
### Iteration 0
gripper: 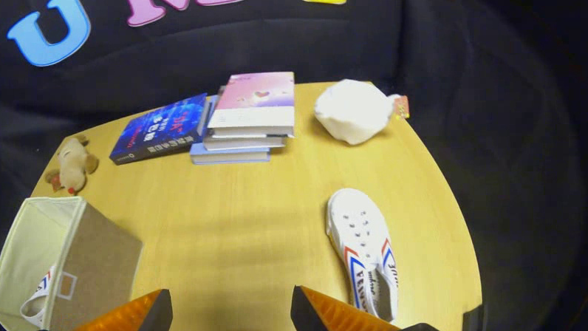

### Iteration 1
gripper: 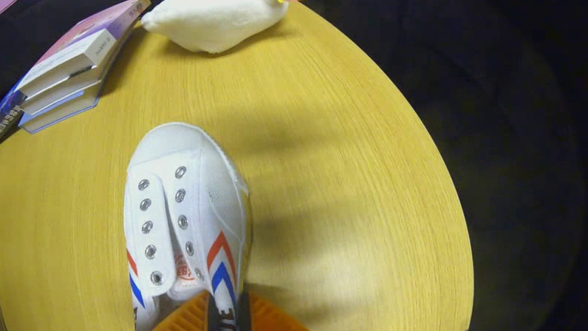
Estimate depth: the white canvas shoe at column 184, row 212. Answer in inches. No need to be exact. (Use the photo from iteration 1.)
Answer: Its depth is about 5in.
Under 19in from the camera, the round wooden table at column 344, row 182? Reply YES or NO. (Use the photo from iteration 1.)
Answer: YES
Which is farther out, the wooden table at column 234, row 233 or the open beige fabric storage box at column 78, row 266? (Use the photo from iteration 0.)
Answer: The wooden table is the farther one.
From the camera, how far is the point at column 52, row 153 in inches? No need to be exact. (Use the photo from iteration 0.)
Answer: About 28in from the camera.
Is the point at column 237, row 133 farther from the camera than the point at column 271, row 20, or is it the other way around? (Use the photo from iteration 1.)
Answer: The point at column 271, row 20 is further.
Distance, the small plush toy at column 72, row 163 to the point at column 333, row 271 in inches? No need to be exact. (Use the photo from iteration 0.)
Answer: That's roughly 27in.
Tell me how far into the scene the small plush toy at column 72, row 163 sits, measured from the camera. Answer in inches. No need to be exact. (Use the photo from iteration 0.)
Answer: Estimated at 18in.
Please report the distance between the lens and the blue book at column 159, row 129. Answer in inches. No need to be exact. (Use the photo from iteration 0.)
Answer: 20in, roughly.
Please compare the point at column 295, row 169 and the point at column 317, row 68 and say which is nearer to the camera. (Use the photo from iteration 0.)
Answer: Looks like the point at column 295, row 169.
